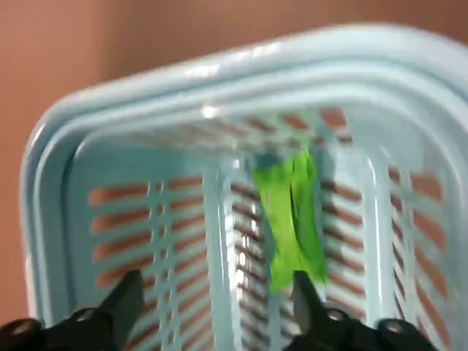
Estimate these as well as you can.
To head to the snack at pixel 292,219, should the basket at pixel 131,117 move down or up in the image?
Down
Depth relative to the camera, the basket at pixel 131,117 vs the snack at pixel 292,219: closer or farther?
Closer
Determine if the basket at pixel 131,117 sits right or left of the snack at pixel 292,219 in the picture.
Left
